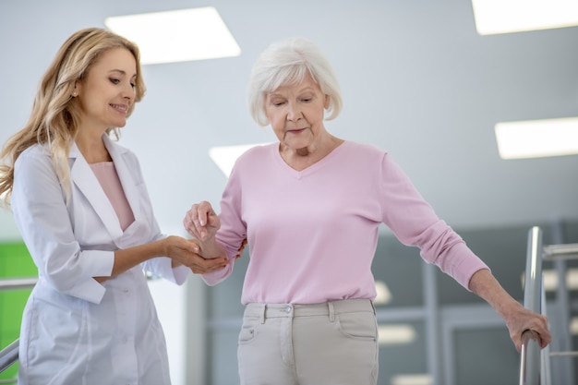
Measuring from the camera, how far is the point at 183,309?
10109 millimetres

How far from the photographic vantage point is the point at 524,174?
8250 millimetres

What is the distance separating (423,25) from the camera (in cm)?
546

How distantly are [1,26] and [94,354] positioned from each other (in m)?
3.99

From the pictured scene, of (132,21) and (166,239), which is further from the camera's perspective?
(132,21)

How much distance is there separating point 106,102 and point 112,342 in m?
0.73

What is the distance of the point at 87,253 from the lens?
2.25 metres

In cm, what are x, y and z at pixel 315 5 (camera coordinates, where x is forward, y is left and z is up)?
(528, -17, 121)

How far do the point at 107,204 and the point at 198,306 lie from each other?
8.39 meters

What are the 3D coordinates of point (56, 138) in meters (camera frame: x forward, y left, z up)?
(2.39, 0.68, 0.16)

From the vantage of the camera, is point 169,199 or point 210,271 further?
point 169,199

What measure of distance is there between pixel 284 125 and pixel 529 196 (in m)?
7.21

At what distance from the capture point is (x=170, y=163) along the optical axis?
8.08 metres

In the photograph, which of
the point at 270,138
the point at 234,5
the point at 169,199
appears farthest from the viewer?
the point at 169,199

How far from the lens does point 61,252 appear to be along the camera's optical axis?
2215 mm

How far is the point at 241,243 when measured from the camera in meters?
2.44

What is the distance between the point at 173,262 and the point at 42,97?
0.65m

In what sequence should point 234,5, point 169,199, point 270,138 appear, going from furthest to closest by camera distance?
point 169,199, point 270,138, point 234,5

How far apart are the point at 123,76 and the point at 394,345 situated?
25.9ft

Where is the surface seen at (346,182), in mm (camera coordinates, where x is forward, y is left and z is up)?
(2215, -156, 27)

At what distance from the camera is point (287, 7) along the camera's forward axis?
5301 mm

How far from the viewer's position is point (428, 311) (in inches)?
392

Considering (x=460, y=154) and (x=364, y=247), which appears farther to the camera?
(x=460, y=154)
